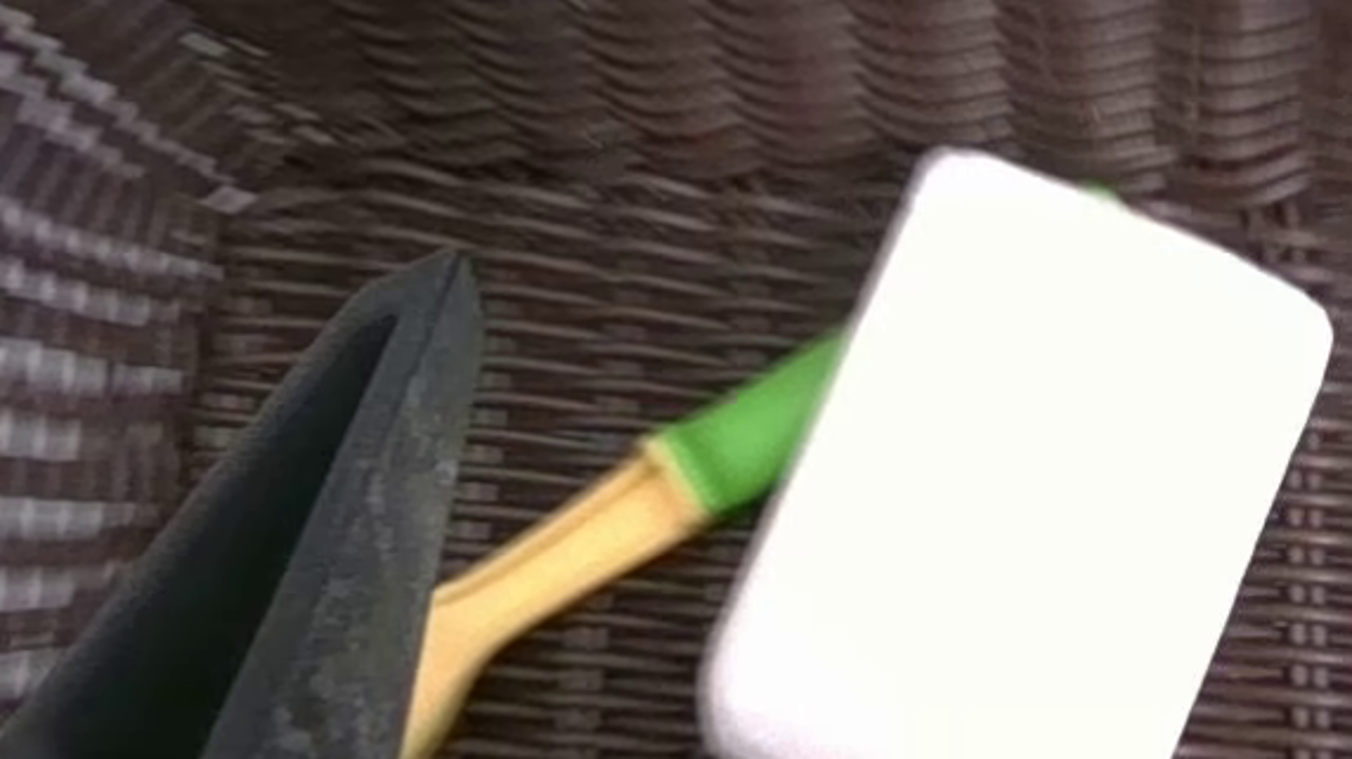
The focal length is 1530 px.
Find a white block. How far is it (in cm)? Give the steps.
Location: (977, 611)
Edges: (806, 439), (1228, 618)
Size in pixels = √((1228 − 806)² + (618 − 439)²) = 458 px
Actual size ≈ 5.9 cm
Distance = focal length × actual size / size in pixels = 1530 × 5.9 / 458 = 19.7 cm
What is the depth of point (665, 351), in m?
0.242
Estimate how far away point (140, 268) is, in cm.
23.6
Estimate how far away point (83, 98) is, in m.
0.220
